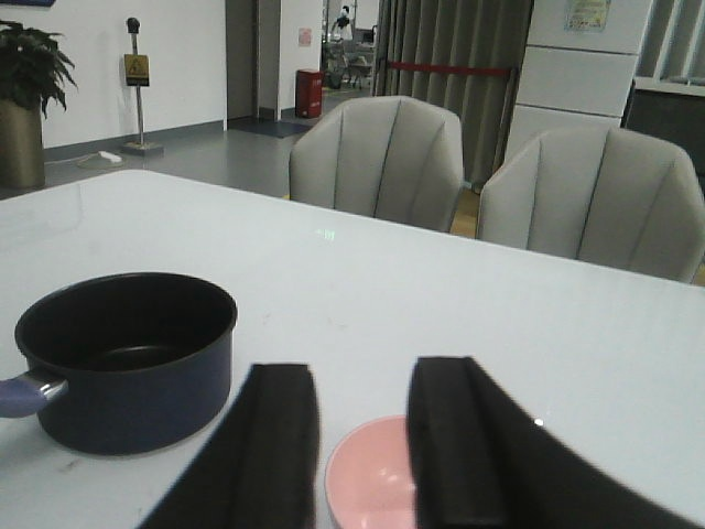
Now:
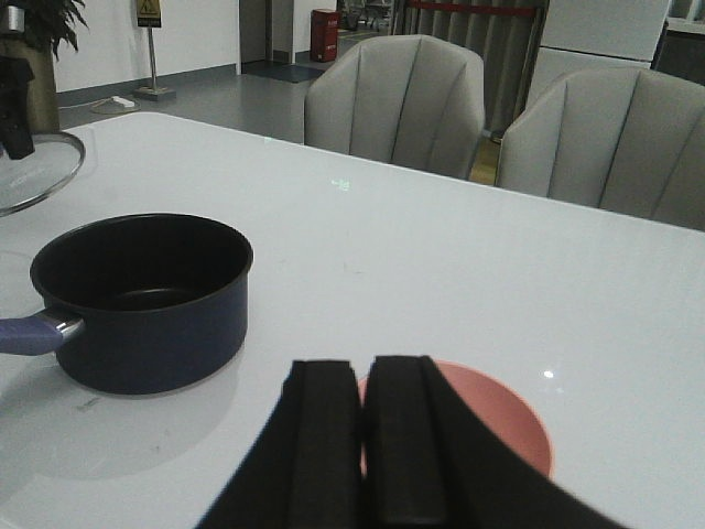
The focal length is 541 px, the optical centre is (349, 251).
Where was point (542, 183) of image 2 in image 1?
[521, 235]
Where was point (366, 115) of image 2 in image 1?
[349, 170]
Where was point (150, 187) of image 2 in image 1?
[136, 244]
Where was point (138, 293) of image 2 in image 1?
[121, 352]
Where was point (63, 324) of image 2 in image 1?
[46, 386]
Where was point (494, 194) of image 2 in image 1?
[475, 247]
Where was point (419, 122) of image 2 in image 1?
[400, 177]
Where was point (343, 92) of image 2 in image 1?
[326, 148]
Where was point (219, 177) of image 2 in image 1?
[205, 233]
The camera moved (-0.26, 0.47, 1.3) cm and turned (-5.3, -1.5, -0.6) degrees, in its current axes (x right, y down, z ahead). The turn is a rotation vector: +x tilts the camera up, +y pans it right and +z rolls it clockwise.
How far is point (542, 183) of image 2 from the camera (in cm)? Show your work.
In image 1: (521, 235)
Lens distortion: small
Corrected for the turn = (521, 235) rotated by (5.3, 1.5, 0.6) degrees = (538, 186)
Parallax in x = 538 - 542 = -4 px, too small to triangulate
Depth by eye ~ 127.7 cm
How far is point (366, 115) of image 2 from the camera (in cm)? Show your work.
In image 1: (349, 170)
Lens distortion: small
Corrected for the turn = (349, 170) rotated by (5.3, 1.5, 0.6) degrees = (364, 118)
Parallax in y = 118 - 115 = 3 px, too small to triangulate
Depth by eye ~ 147.3 cm
